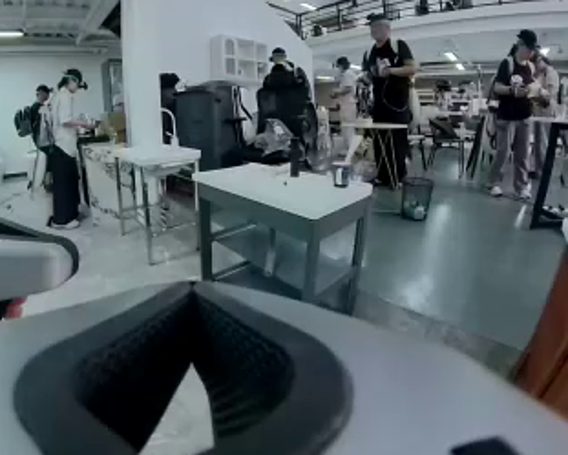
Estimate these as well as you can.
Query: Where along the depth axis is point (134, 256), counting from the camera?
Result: Somewhere near 1958 millimeters.
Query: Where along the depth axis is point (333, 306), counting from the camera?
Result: Somewhere near 1457 millimeters.
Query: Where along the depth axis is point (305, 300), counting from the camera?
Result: Somewhere near 1017 millimeters.
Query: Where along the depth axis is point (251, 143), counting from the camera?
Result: Somewhere near 2431 millimeters.
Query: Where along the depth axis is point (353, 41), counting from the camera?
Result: Somewhere near 5650 millimeters.
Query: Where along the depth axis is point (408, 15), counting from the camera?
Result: Somewhere near 4961 millimeters.
